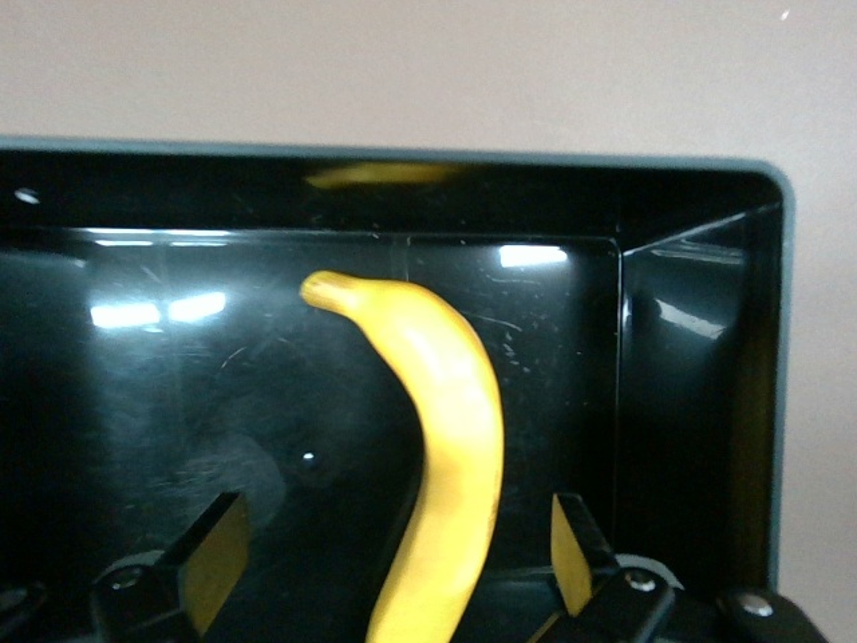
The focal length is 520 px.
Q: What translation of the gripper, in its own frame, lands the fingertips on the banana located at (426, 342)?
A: Right by 8mm; up by 52mm; forward by 54mm
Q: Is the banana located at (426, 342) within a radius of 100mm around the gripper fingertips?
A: Yes
